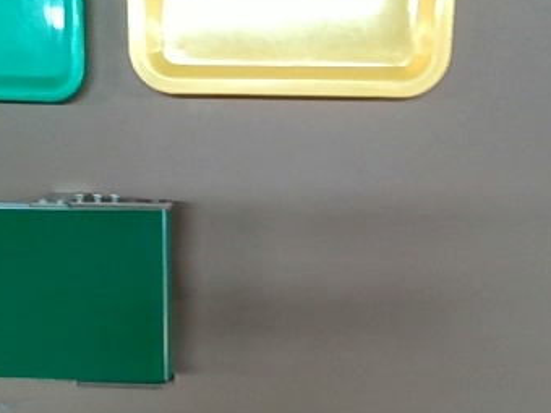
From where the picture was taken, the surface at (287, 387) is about 59.7 centimeters away.
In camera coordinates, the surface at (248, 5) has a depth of 54.0 centimeters.
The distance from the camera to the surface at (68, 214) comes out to 50.1 centimeters.
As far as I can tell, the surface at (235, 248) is 57.5 centimeters from the camera.
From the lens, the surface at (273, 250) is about 57.5 centimeters away.
